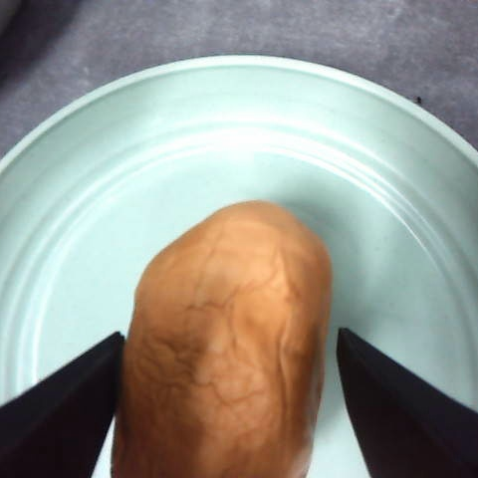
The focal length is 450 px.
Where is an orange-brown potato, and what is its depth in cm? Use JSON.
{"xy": [223, 360], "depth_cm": 9.7}
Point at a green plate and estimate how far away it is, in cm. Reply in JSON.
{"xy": [428, 234], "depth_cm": 14.4}
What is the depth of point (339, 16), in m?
0.17
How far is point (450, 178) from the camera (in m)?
0.14
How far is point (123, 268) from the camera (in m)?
0.17
